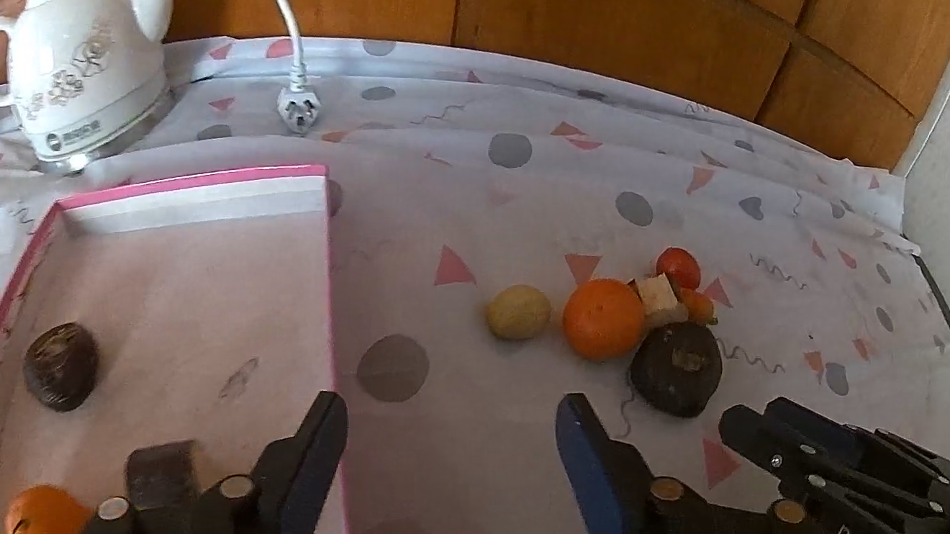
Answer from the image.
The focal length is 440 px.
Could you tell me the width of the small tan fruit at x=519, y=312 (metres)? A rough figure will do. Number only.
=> 0.03
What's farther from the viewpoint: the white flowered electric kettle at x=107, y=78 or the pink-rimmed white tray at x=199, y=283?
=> white flowered electric kettle
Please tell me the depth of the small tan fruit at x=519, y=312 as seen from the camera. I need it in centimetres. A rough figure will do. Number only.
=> 20
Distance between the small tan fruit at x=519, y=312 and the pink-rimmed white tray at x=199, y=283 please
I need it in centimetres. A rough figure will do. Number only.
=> 16
